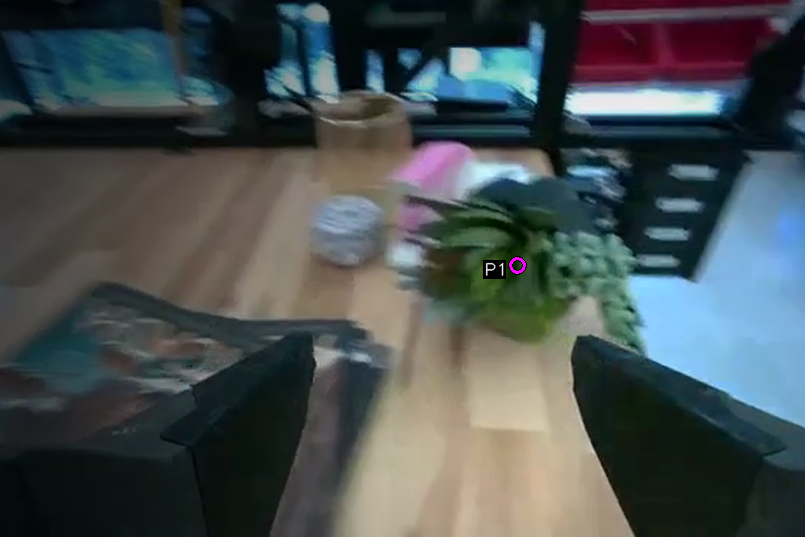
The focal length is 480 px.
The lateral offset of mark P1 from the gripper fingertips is 64 mm right.
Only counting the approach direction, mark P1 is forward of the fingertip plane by 198 mm.
